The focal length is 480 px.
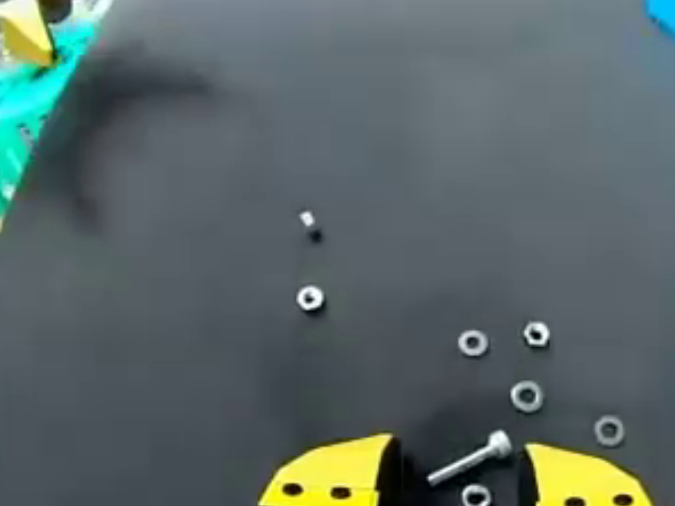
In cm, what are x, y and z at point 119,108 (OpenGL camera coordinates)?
(-12.8, 7.6, -24.6)

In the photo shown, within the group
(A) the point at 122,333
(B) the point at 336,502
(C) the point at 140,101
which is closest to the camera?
(B) the point at 336,502

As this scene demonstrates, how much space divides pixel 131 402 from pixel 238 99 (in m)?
0.152

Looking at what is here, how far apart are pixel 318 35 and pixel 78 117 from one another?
15.1 centimetres

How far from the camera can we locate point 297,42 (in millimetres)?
258

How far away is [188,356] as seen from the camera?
0.157m

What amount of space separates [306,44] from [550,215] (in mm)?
168

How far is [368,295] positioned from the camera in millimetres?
161

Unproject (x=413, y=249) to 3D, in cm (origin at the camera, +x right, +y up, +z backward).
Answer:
(2.7, 0.1, -16.9)

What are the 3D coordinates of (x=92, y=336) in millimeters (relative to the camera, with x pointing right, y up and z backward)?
(-95, -32, -166)

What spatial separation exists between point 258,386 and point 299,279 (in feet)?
0.133

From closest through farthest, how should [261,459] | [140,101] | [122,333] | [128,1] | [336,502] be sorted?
[336,502], [261,459], [122,333], [140,101], [128,1]

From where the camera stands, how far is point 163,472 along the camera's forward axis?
13.5 cm

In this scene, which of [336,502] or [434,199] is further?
[434,199]

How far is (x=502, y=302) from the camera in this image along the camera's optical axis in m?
0.152

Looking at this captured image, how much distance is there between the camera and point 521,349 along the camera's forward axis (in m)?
0.142

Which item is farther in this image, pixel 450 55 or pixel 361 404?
pixel 450 55

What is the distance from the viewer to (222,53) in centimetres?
26.2

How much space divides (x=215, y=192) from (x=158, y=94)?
0.093 m

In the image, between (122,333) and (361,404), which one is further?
(122,333)

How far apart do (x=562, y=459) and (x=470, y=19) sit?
0.824ft

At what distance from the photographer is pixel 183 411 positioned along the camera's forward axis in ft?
0.480

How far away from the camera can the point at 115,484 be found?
134mm
